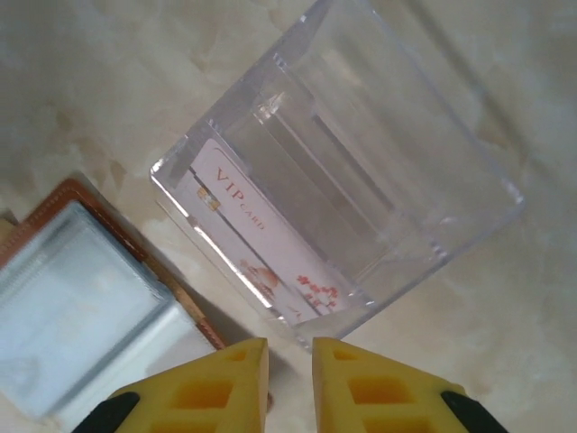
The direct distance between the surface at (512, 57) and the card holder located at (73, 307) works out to 10.2 in.
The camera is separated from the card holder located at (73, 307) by 6.9 in.
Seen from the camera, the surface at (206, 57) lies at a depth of 7.1 in.
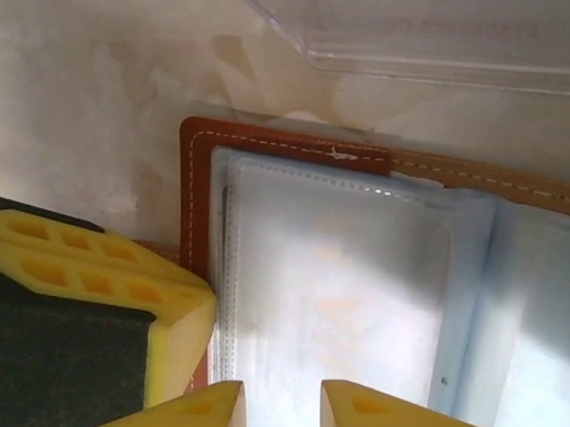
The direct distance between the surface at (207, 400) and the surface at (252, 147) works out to 2.6 in.
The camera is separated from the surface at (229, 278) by 5.5 in.
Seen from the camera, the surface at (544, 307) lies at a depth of 4.0 in.
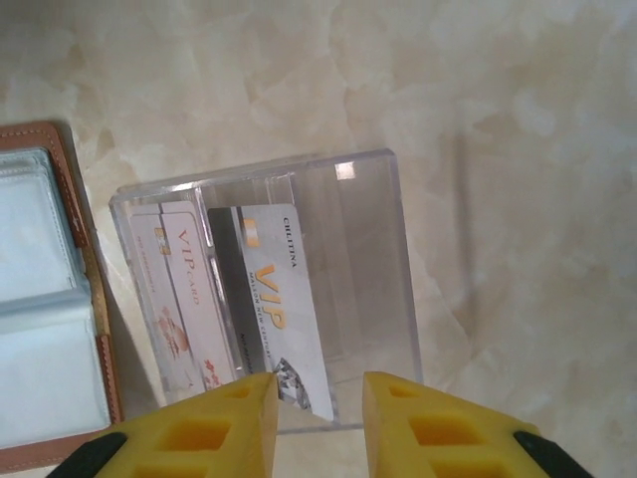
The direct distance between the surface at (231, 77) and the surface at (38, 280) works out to 5.0 in.
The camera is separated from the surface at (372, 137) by 7.3 in.
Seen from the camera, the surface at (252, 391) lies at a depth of 3.1 in.
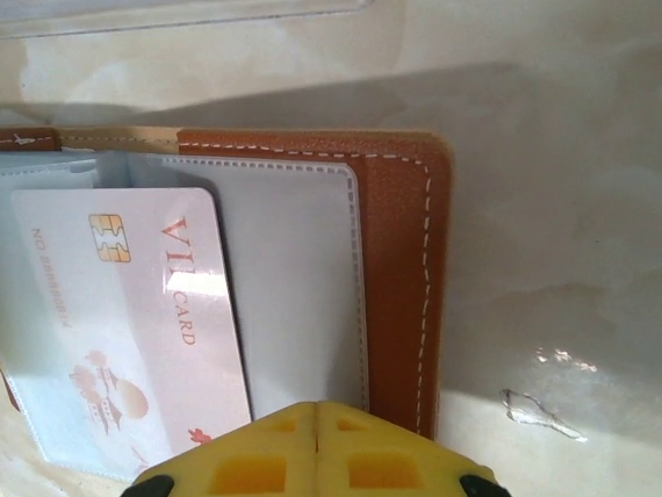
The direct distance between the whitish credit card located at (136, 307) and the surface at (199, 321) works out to 0.7 in.
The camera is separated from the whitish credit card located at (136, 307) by 4.2 in.
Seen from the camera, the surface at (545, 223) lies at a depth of 3.3 in.
